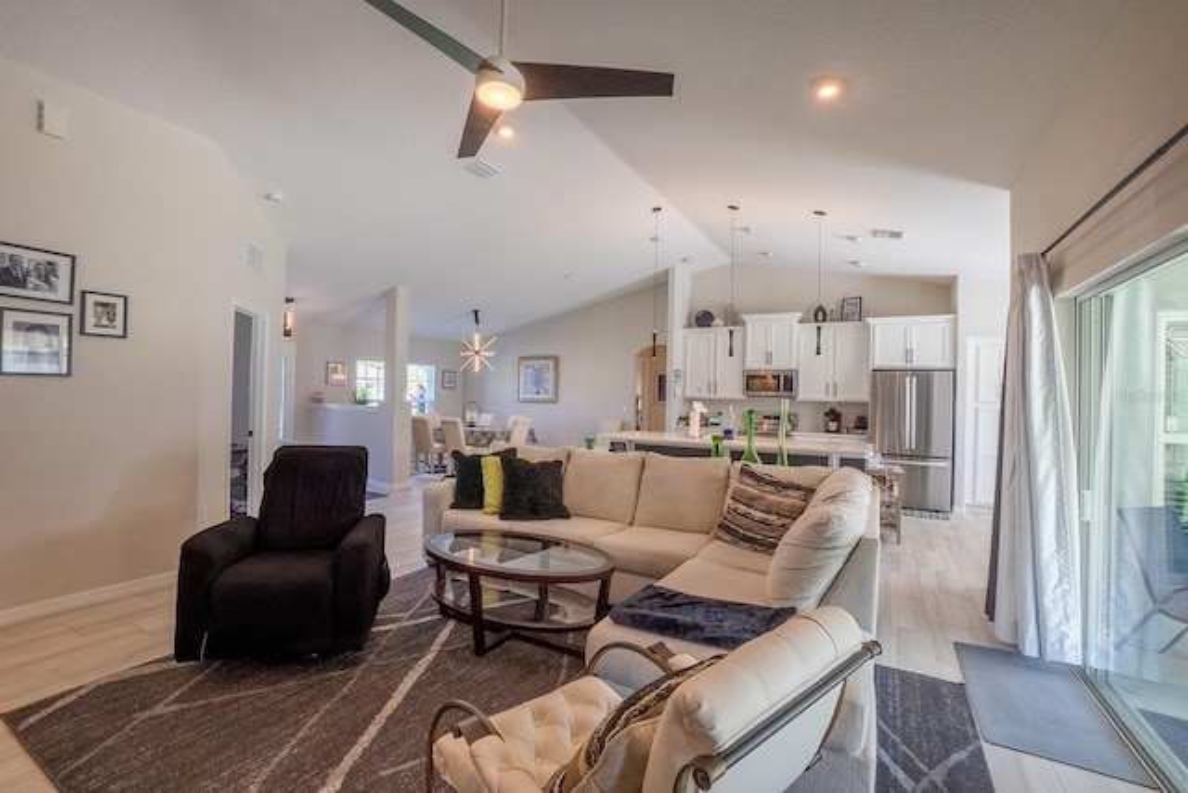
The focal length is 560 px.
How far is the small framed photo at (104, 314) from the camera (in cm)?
344.9
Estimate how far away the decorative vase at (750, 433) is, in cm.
397.3
